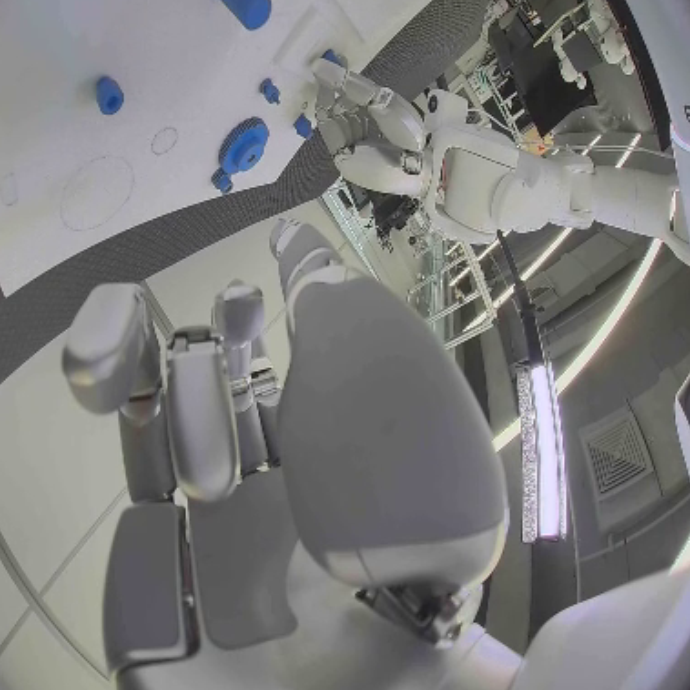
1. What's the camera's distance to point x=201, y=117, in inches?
5.7 in
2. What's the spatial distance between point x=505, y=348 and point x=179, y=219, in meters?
3.054 m
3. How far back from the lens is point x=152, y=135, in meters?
0.117 m
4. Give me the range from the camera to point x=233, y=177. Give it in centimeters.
27.0 cm
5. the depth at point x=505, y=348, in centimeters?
251.1 cm
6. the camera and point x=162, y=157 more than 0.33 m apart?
no
